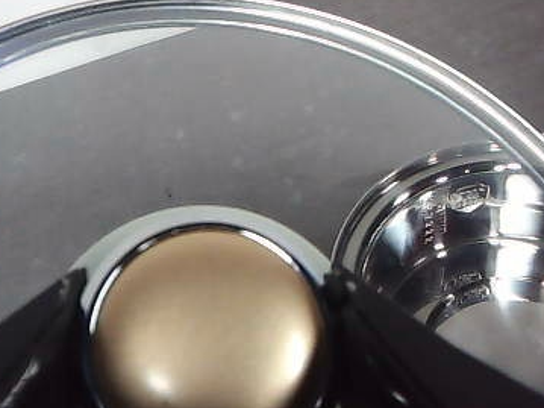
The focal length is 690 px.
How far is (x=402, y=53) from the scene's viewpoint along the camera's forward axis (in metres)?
0.169

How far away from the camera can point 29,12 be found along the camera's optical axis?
2.619 feet

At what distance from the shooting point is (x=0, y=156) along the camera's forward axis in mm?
775

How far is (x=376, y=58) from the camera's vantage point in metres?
0.172

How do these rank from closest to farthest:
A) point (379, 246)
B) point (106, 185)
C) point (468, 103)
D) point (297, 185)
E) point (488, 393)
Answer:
point (488, 393) < point (468, 103) < point (379, 246) < point (297, 185) < point (106, 185)

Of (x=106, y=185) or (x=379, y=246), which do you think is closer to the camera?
(x=379, y=246)

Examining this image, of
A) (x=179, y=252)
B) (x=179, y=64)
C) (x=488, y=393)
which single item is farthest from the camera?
(x=179, y=64)

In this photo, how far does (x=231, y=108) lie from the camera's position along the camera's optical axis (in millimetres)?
762

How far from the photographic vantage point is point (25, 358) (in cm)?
9.3

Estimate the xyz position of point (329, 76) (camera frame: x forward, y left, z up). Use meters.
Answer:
(0.767, -0.064, 0.142)

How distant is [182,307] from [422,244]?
16.09 inches

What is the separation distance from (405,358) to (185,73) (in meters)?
0.753

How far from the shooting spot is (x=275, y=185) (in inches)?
26.68

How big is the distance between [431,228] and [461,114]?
0.328 meters

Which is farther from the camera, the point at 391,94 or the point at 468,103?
the point at 391,94

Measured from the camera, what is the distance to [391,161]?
67.2 centimetres

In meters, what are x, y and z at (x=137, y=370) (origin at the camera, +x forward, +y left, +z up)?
(0.104, 0.020, -0.025)

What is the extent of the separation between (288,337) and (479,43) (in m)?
0.721

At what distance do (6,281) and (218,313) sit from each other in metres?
0.605

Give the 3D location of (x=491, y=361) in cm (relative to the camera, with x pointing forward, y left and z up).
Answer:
(50.8, -15.1, -10.9)

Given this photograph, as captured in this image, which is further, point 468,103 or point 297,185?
point 297,185

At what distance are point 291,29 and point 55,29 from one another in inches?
2.36

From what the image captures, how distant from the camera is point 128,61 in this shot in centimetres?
85.5
